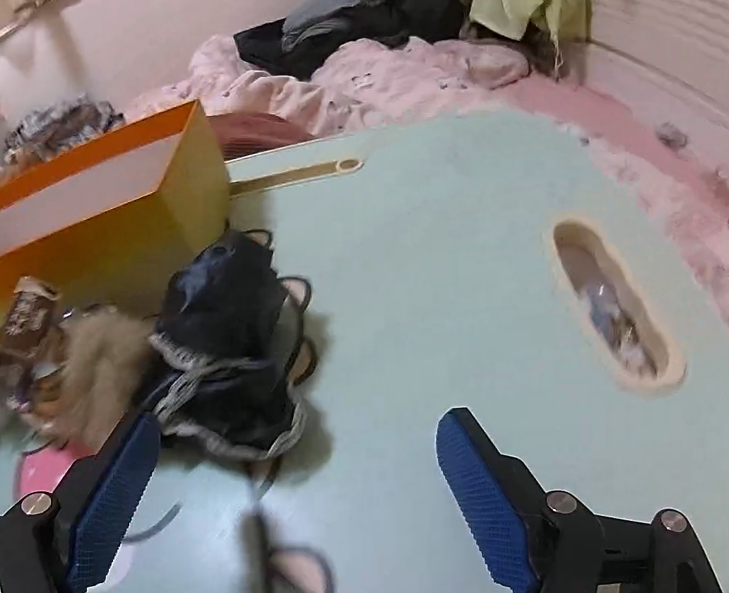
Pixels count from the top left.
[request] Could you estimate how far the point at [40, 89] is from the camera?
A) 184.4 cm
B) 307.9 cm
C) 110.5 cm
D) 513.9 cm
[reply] C
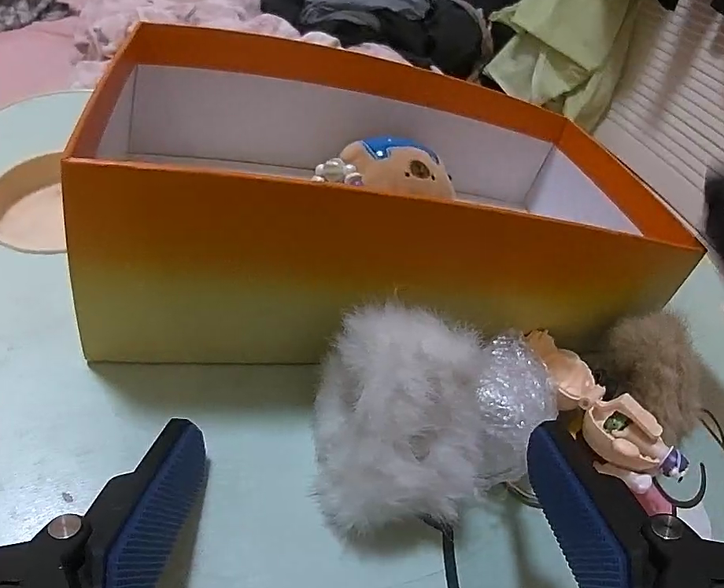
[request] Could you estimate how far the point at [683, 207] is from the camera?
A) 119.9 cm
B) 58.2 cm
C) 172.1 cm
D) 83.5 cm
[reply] D
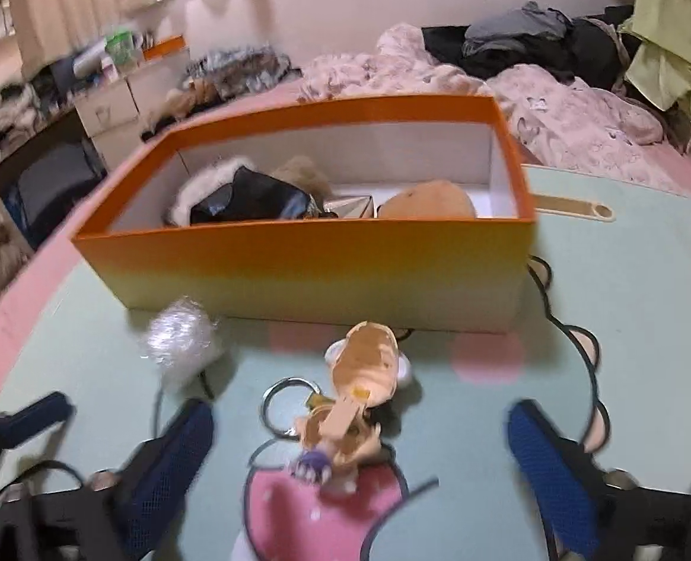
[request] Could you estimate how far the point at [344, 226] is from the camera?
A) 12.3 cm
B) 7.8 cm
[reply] A
